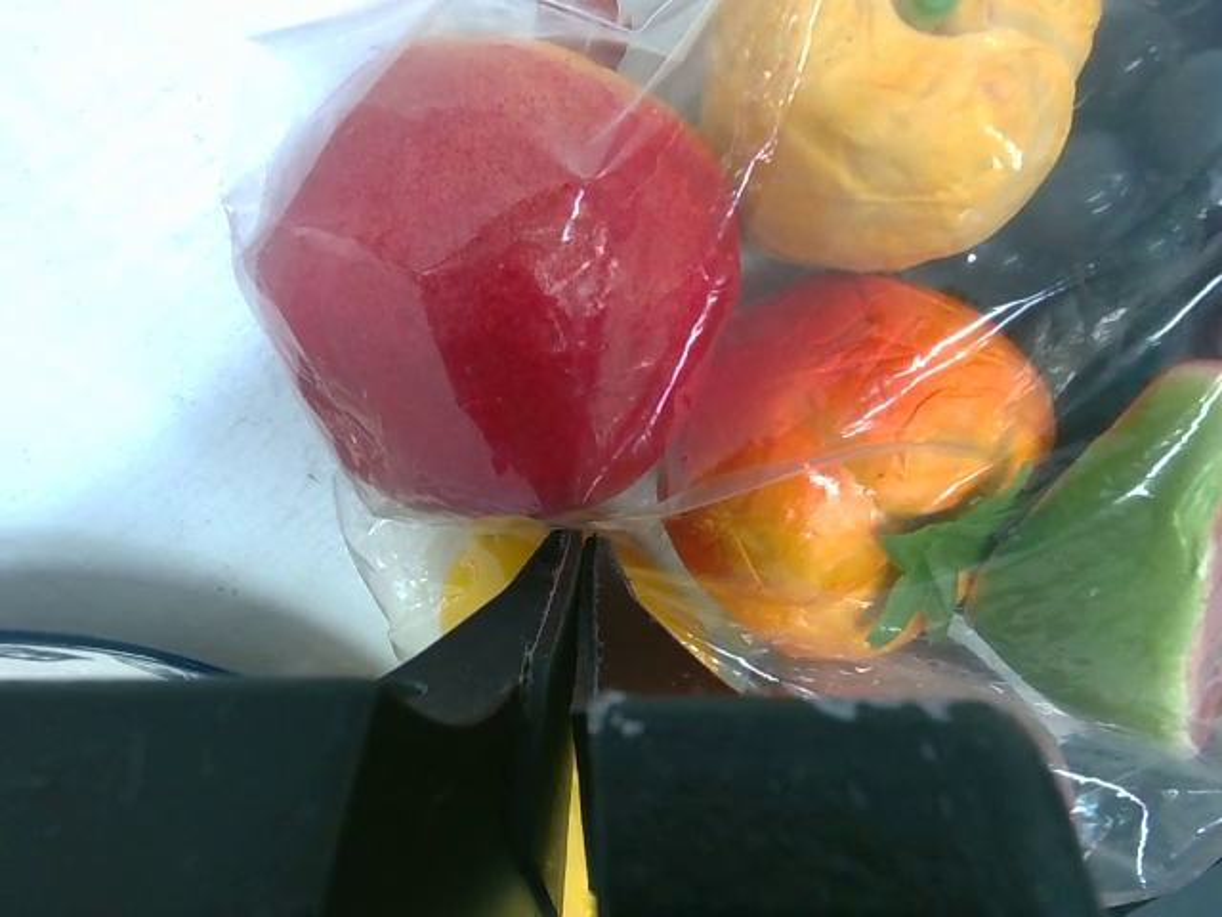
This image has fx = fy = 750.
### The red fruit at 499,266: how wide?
Looks like 6.3 centimetres.

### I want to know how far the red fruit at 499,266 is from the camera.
Looks like 9.9 centimetres.

